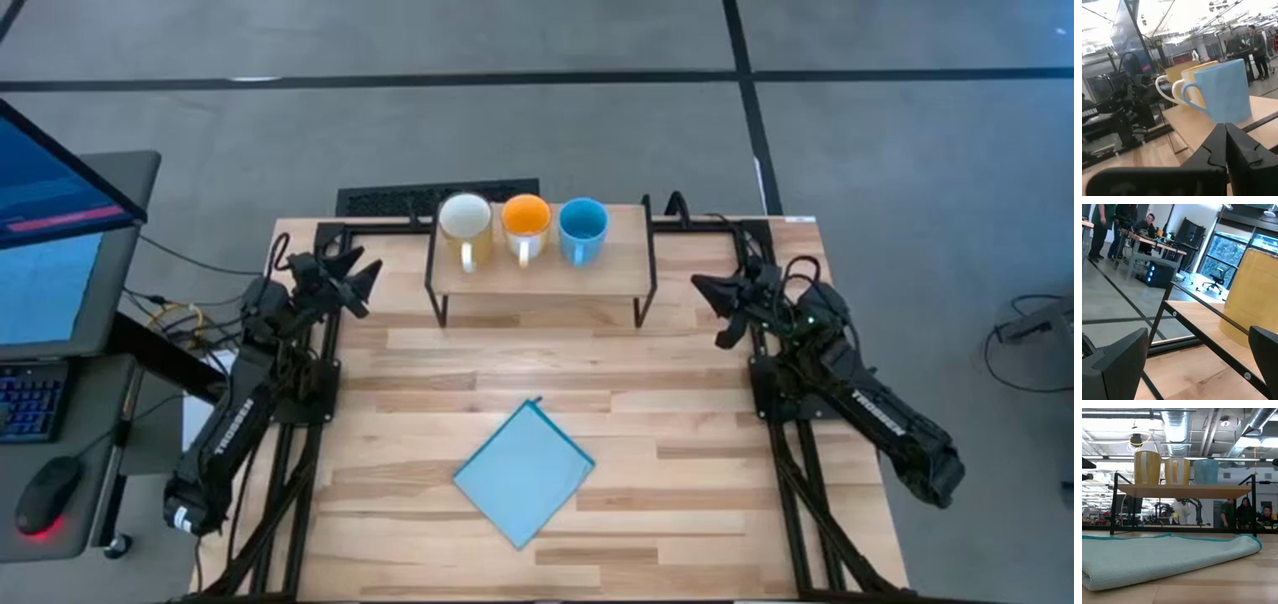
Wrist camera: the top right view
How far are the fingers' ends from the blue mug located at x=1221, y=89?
118 mm
